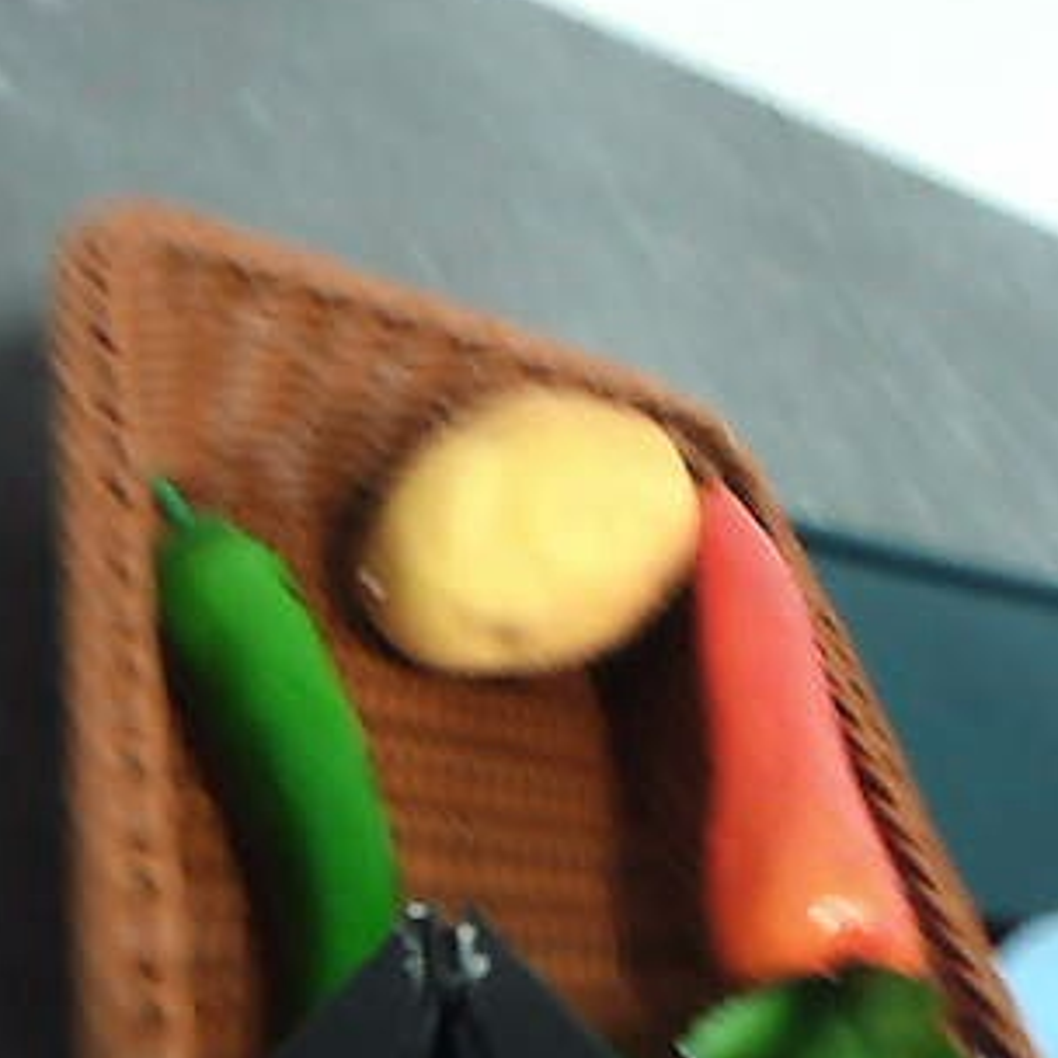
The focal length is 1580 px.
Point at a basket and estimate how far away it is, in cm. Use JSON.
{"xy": [227, 363], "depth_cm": 37.0}
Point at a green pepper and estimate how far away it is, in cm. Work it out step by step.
Location: (259, 680)
Opposite edges: (208, 756), (353, 708)
Apparent size = √((353 − 208)² + (756 − 708)²) = 153 px
Physical size ≈ 3.0 cm
Distance = focal length × physical size ÷ apparent size = 1580 × 3.0 ÷ 153 = 31.0 cm
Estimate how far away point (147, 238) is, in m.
0.342
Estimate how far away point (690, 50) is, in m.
0.805
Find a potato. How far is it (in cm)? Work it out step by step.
Location: (530, 541)
Opposite edges: (446, 426), (608, 648)
Apparent size = √((608 − 446)² + (648 − 426)²) = 275 px
Physical size ≈ 6.4 cm
Distance = focal length × physical size ÷ apparent size = 1580 × 6.4 ÷ 275 = 36.8 cm
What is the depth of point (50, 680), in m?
0.325
